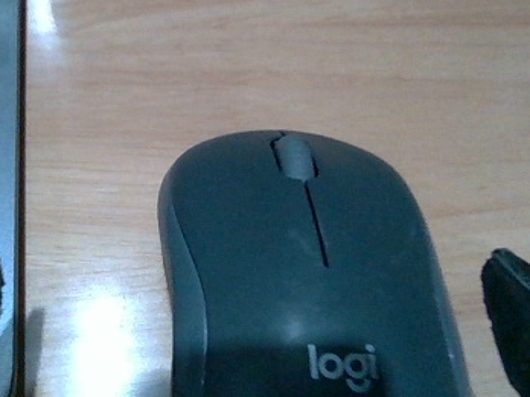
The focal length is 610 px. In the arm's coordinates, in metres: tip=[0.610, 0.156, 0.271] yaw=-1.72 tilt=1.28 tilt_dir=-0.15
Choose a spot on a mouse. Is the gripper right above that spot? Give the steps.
Mouse: at (320, 376)
Going straight down, the gripper lands at: (232, 294)
Error right in the image ~ 0.013 m
Error up in the image ~ -0.014 m
Image right, in the arm's axes = (cos(yaw), sin(yaw)) = (cos(-1.72), sin(-1.72)) = (-0.149, -0.989)
Image up, in the arm's axes = (-sin(yaw), cos(yaw)) = (0.989, -0.149)
Move = error right * image right + error up * image up = 0.013 * (-0.149, -0.989) + (-0.014) * (0.989, -0.149) = (-0.016, -0.011) m
Target = tip + move = (0.610, 0.156) + (-0.016, -0.011) = (0.594, 0.145) m
Length of the move = sqrt((-0.016)**2 + (-0.011)**2) = 0.019 m
Lined up (within 0.02 m)? 0.019 < 0.02, so yes
